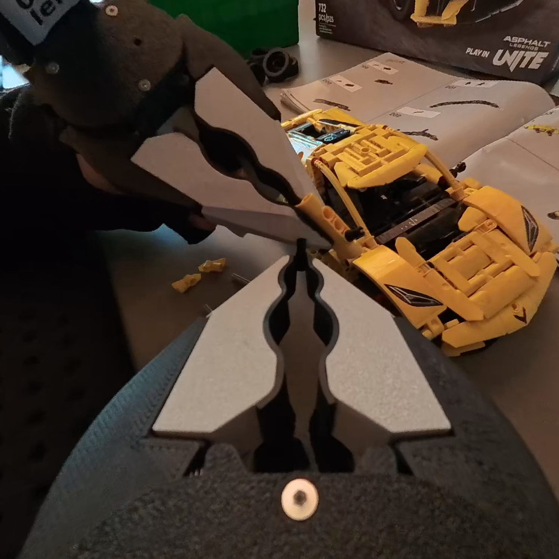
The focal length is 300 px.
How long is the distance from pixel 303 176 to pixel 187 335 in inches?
3.88

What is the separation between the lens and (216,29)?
49.8 cm

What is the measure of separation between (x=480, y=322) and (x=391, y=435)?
0.438 ft

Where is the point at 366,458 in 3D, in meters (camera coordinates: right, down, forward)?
(0.017, 0.035, 0.055)

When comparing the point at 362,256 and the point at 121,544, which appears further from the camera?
the point at 362,256

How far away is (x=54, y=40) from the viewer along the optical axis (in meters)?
0.156

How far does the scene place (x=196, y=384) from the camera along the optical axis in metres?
0.075

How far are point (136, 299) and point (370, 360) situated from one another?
0.229m

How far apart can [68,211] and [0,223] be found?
0.055m

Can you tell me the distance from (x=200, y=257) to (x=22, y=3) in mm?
170

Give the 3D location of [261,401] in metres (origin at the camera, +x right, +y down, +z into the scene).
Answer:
(-0.004, 0.028, 0.069)

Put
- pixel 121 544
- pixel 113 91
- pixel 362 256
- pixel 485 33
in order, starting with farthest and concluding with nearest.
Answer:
pixel 485 33, pixel 362 256, pixel 113 91, pixel 121 544

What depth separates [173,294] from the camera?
0.836ft

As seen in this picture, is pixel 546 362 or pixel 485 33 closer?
pixel 546 362

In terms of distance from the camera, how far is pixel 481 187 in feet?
0.673

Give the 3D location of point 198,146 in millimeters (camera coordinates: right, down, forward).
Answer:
(-37, -62, 150)

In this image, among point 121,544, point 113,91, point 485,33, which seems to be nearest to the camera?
point 121,544

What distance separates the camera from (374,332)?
87 millimetres

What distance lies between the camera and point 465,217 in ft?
0.627

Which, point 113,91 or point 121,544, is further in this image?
point 113,91

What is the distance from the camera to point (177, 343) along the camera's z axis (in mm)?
88

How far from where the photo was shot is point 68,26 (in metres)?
0.157

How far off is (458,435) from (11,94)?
1.079ft
